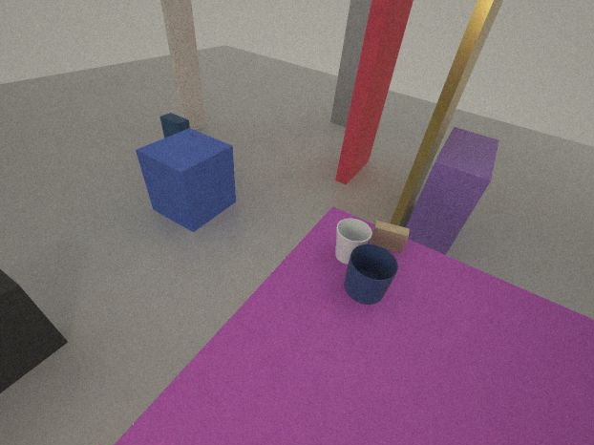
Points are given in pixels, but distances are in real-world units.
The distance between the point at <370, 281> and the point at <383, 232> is 0.21 meters.
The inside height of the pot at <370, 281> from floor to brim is 0.09 meters.
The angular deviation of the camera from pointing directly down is 49°.
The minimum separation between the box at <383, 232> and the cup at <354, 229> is 0.04 meters.
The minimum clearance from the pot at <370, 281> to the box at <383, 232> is 0.10 meters.
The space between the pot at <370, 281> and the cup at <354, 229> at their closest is 0.01 meters.
